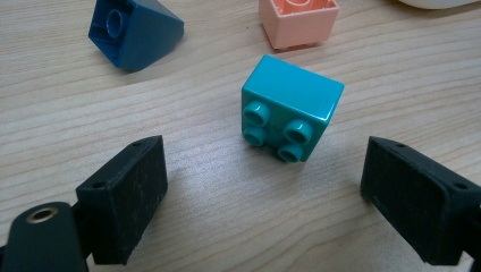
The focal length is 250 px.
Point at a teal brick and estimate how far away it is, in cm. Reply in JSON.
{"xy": [290, 96], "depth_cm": 8.5}
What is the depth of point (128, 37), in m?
0.12
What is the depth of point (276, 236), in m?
0.09
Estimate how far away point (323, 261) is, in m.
0.09
